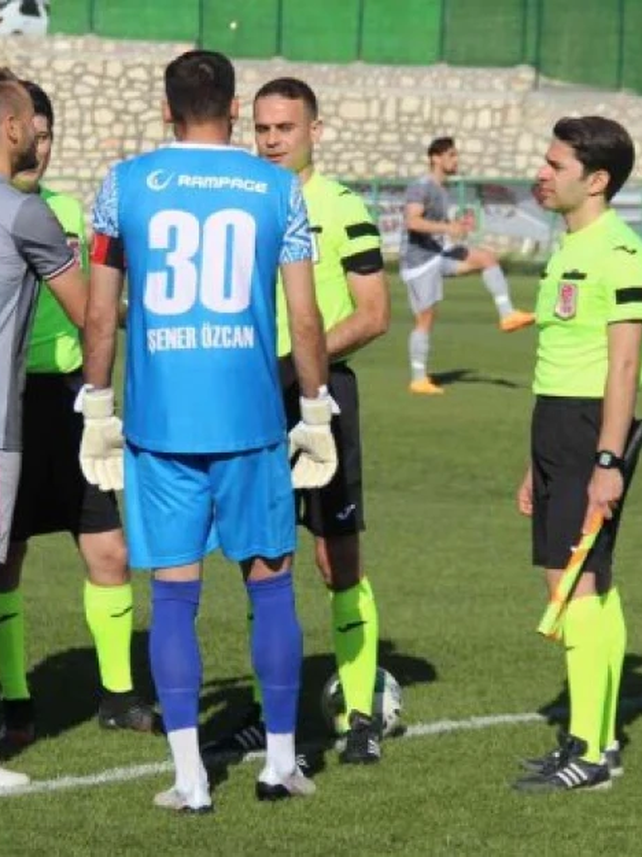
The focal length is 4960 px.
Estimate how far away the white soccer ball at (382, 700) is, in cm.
1684.4
